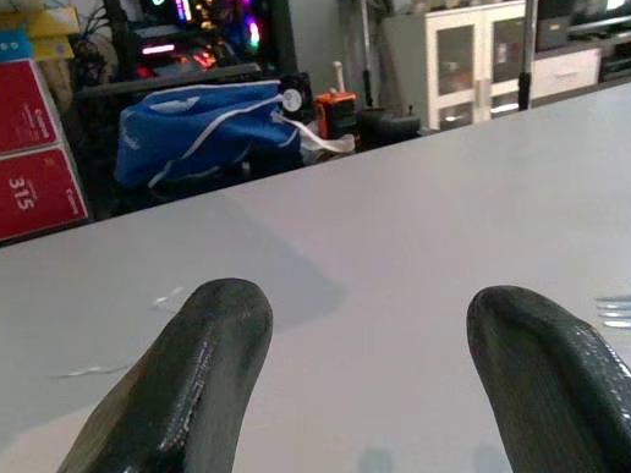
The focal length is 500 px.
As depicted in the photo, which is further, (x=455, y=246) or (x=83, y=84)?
(x=83, y=84)

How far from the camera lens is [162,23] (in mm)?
1185

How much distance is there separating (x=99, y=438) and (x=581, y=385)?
0.062 meters

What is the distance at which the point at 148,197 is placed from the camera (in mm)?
807

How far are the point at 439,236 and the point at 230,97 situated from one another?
0.492m

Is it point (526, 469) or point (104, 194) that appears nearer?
point (526, 469)

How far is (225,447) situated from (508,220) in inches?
18.37

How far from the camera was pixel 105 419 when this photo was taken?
0.205ft

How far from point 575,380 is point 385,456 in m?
0.207

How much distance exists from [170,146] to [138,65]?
0.492 metres

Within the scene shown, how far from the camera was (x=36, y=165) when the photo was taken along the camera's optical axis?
2.189 feet

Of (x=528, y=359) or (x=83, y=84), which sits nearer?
(x=528, y=359)

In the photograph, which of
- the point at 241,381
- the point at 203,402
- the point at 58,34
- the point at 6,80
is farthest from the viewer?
the point at 58,34

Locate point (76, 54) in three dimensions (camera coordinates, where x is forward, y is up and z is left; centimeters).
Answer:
(115.2, 41.2, 54.0)

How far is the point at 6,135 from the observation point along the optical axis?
2.115ft

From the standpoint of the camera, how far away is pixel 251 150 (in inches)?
32.92

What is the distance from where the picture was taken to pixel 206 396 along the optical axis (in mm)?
67

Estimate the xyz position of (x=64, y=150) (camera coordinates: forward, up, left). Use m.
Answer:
(0.682, 0.115, 0.339)

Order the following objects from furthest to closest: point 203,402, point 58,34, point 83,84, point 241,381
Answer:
1. point 83,84
2. point 58,34
3. point 241,381
4. point 203,402

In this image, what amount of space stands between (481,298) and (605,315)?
0.918ft

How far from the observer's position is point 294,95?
3.467 ft

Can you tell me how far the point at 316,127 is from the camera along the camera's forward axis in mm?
928

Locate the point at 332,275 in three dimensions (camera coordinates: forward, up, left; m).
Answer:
(0.436, -0.034, -0.015)
